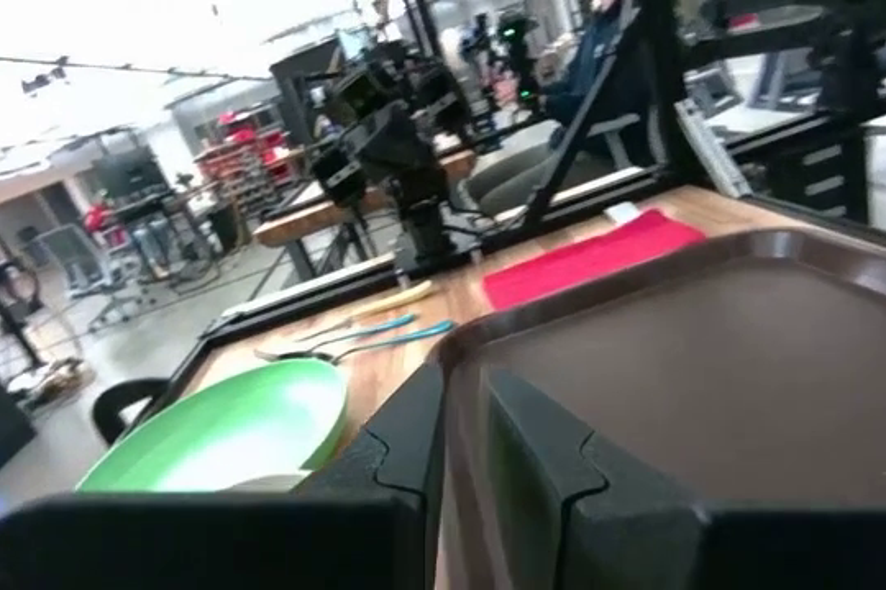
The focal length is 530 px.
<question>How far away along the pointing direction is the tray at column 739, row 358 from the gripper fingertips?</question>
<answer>Approx. 243 mm.</answer>
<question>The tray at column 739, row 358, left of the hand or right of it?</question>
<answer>Right.</answer>
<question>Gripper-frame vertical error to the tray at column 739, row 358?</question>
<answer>Down 112 mm.</answer>
